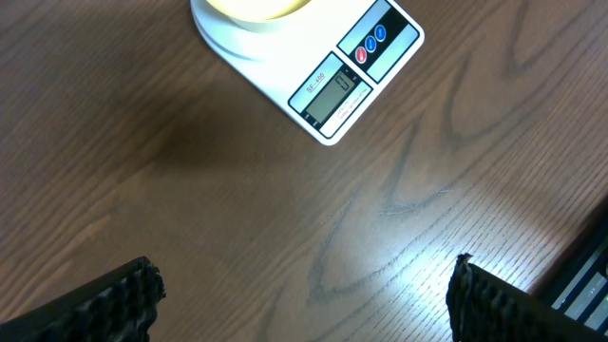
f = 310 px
**Calculate the distance from the point at 203,328 to the point at 522,51.
Options: 43.1 cm | 30.6 cm**
43.1 cm

**distance from camera to the point at 389,140?
Options: 19.1 cm | 31.4 cm | 51.5 cm | 84.5 cm**
31.4 cm

**Let me know the depth of the point at 182,212.
Options: 17.3 cm | 31.4 cm**
31.4 cm

**Please report the distance between the lens and the point at 242,155.
Options: 31.6 cm | 113.5 cm | 59.9 cm | 16.7 cm**
31.6 cm

